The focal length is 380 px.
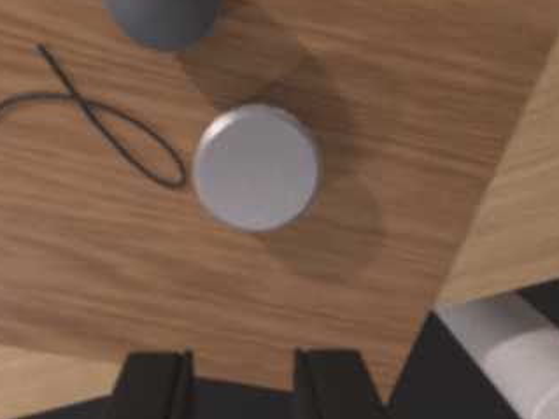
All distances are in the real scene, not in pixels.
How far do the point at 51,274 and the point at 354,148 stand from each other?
0.260m

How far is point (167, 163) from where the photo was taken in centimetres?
27.0

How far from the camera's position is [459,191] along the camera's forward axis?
0.304m

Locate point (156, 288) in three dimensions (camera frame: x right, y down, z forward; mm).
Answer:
(-103, 66, 306)

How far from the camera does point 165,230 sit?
28.8cm

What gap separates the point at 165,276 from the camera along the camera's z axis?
0.993 feet

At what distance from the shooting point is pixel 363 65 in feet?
0.859

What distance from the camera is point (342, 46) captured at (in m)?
0.256

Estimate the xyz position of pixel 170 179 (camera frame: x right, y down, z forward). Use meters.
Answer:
(-0.082, -0.023, 0.274)

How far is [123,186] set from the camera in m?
0.272

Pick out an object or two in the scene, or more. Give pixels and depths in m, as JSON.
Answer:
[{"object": "can", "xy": [256, 169], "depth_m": 0.243}]

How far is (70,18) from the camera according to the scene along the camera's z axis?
22.9 centimetres

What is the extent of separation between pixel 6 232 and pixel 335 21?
0.288m
